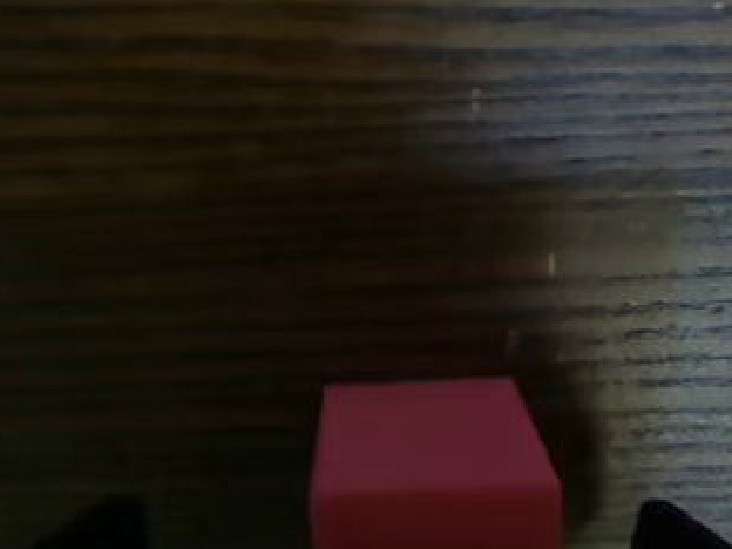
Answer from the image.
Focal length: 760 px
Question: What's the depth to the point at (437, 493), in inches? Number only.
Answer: 3.0

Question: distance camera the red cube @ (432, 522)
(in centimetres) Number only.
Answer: 7.6

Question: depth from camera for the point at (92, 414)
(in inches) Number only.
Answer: 4.1

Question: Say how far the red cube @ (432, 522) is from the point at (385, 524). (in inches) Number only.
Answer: 0.2

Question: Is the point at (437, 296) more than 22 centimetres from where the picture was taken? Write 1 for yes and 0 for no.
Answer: 0

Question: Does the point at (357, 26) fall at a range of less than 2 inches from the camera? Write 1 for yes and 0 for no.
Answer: 0

